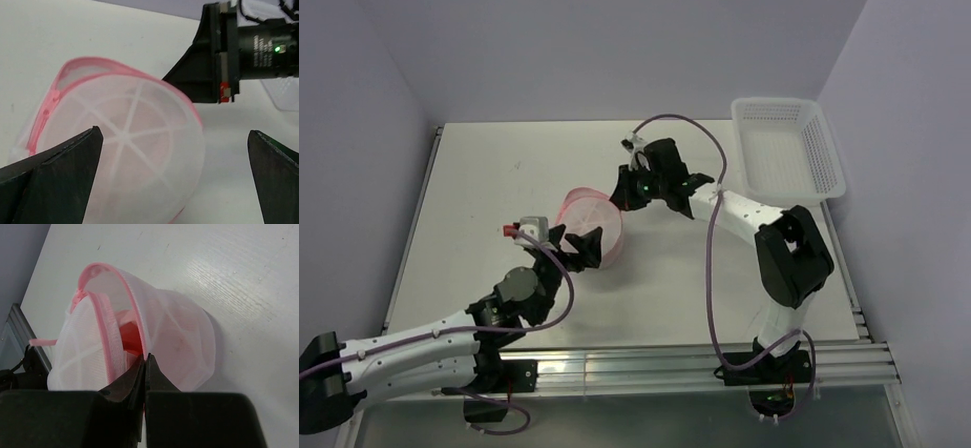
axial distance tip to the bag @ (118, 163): 2.3 centimeters
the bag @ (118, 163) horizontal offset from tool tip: 5.1 centimeters to the left
